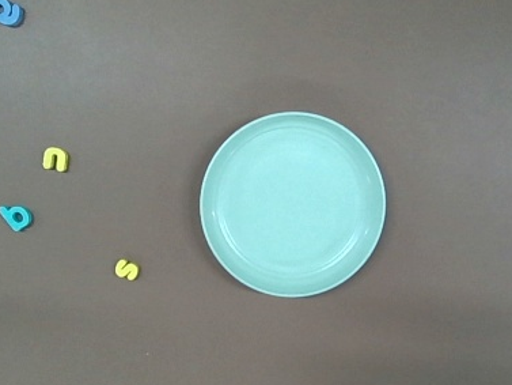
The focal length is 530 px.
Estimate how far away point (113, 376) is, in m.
0.613
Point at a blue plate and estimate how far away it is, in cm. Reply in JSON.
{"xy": [292, 195], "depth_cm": 57.9}
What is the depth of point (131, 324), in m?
0.603
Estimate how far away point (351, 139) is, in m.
0.555
